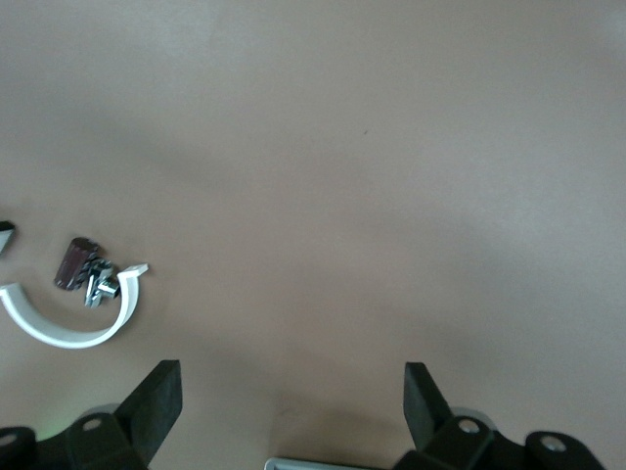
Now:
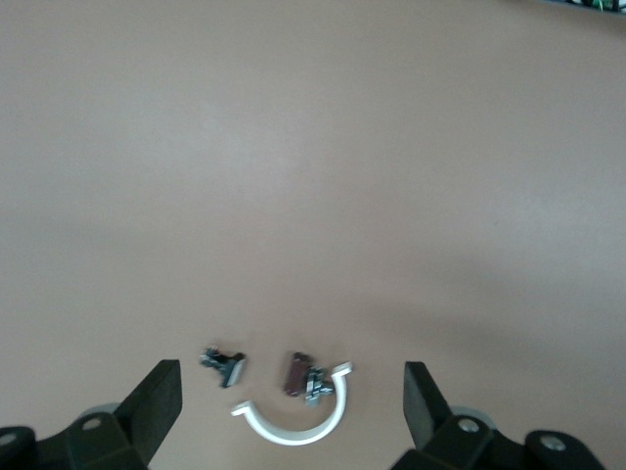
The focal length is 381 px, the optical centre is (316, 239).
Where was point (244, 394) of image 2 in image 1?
[10, 274]
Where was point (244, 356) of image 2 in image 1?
[13, 227]
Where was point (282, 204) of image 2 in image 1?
[85, 27]
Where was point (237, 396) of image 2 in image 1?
[2, 275]
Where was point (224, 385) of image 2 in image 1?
out of view
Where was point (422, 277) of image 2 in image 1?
[257, 180]
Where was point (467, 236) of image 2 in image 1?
[325, 141]
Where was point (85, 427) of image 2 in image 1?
on the gripper
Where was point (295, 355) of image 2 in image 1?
[75, 241]
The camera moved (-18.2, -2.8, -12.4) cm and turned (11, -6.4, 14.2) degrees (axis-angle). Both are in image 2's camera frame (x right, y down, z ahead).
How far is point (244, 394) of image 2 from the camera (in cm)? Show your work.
Same point in image 1: (10, 274)
Lens distortion: small
Corrected for the turn = (10, 274) rotated by (-11, 6.4, -14.2) degrees = (86, 412)
Disparity in x = 86 - 244 = -158 px
Pixels from centre = 86 - 316 = -230 px
Depth = (focal length * move right - pixels from centre * move ahead) / disparity = (381 * (-18.2) - (-230) * (-12.4)) / (-158) = (-6934.2 - 2852) / (-158) = -9786.2 / (-158) = 61.9 cm
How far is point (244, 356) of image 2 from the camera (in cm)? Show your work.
Same point in image 1: (13, 227)
Lens distortion: small
Corrected for the turn = (13, 227) rotated by (-11, 6.4, -14.2) degrees = (84, 365)
Disparity in x = 84 - 244 = -160 px
Pixels from centre = 84 - 316 = -232 px
Depth = (focal length * move right - pixels from centre * move ahead) / disparity = (381 * (-18.2) - (-232) * (-12.4)) / (-160) = (-6934.2 - 2876.8) / (-160) = -9811 / (-160) = 61.3 cm
